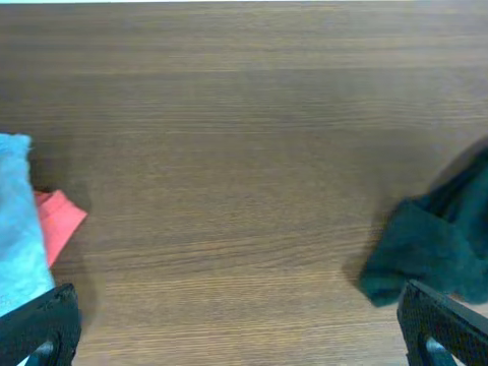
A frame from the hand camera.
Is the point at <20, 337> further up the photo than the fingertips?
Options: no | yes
no
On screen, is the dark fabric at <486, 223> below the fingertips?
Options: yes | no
no
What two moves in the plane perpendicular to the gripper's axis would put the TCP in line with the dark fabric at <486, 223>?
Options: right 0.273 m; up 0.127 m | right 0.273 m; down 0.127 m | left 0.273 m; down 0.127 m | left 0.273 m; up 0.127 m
right 0.273 m; down 0.127 m
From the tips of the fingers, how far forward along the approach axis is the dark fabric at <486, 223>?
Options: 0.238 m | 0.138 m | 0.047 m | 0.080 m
0.238 m
